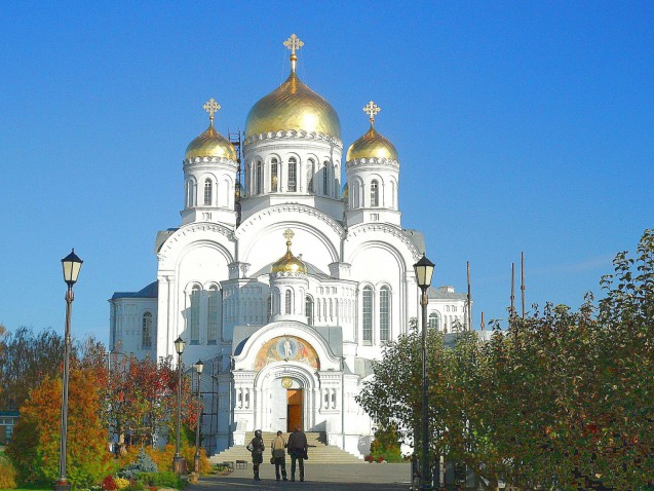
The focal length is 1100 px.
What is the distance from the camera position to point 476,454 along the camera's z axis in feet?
63.7

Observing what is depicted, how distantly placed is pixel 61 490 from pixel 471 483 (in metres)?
10.1

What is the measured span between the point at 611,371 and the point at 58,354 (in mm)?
55488

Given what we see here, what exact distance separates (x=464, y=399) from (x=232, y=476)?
12139mm

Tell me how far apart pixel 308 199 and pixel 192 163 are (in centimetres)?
561

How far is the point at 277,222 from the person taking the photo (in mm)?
49259

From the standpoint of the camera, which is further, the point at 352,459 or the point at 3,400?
the point at 3,400

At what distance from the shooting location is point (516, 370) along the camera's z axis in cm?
1572

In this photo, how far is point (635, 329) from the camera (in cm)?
1273

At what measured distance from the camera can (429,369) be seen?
78.9 ft

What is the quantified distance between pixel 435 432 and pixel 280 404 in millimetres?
19926

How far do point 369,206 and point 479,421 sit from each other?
1262 inches

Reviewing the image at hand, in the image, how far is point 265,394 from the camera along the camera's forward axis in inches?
1672

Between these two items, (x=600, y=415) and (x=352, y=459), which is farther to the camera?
(x=352, y=459)

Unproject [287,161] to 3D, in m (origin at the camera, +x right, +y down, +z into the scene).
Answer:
(-1.81, -3.88, 50.89)

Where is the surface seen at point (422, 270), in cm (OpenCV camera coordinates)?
(160, 42, 1843)

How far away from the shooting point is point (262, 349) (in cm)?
4266

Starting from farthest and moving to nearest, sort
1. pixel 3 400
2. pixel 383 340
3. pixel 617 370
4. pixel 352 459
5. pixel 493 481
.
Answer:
pixel 3 400
pixel 383 340
pixel 352 459
pixel 493 481
pixel 617 370

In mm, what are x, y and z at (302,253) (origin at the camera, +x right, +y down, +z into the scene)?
(-1107, 345, 49209)

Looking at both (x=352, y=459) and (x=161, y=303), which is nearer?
(x=352, y=459)

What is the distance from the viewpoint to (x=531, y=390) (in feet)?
49.7

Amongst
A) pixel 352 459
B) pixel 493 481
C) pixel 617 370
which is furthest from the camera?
pixel 352 459

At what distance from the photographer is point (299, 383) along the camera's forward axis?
42709mm
